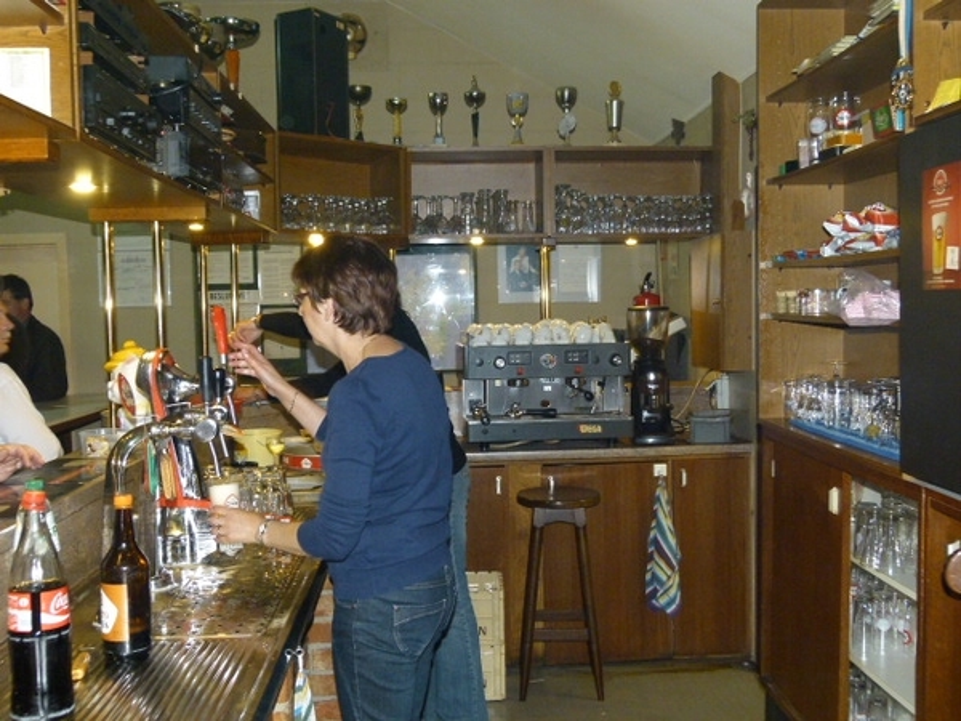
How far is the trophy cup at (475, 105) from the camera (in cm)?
436.1
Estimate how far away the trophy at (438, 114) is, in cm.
435.2
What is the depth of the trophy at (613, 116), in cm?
440.2
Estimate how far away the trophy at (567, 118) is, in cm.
438.9
